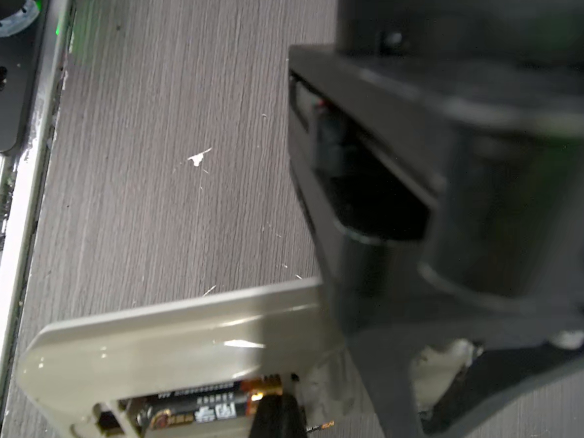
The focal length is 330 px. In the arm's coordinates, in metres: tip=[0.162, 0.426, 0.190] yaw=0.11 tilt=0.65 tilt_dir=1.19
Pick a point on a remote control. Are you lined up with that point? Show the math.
Remote control: pixel (173, 349)
Where the gripper would land, going straight down: (196, 313)
Error right in the picture ≈ -0.028 m
Error up in the picture ≈ 0.019 m (as if seen from straight overhead; perspective puts the point's pixel below the landing spot)
Picture right, in the arm's axes = (cos(yaw), sin(yaw)) = (cos(0.11), sin(0.11)) = (0.994, 0.110)
Picture up, in the arm's axes = (-sin(yaw), cos(yaw)) = (-0.110, 0.994)
Move = error right × picture right + error up × picture up = -0.028 × (0.994, 0.110) + 0.019 × (-0.110, 0.994) = (-0.030, 0.016) m
Goal = tip + move = (0.162, 0.426) + (-0.030, 0.016) = (0.132, 0.442) m
Distance to move = √((-0.030)² + 0.016²) = 0.034 m
Lined up (within 0.02 m)? 0.034 ≥ 0.02, so no
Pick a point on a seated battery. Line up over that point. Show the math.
Seated battery: pixel (194, 411)
Where the gripper would land, going straight down: (196, 313)
Error right in the picture ≈ -0.021 m
Error up in the picture ≈ 0.000 m
Picture right, in the arm's axes = (cos(yaw), sin(yaw)) = (cos(0.11), sin(0.11)) = (0.994, 0.110)
Picture up, in the arm's axes = (-sin(yaw), cos(yaw)) = (-0.110, 0.994)
Move = error right × picture right + error up × picture up = -0.021 × (0.994, 0.110) + 0.000 × (-0.110, 0.994) = (-0.021, -0.002) m
Goal = tip + move = (0.162, 0.426) + (-0.021, -0.002) = (0.141, 0.424) m
Distance to move = √((-0.021)² + (-0.002)²) = 0.021 m
Lined up before moving (within 0.02 m)? 0.021 ≥ 0.02, so no
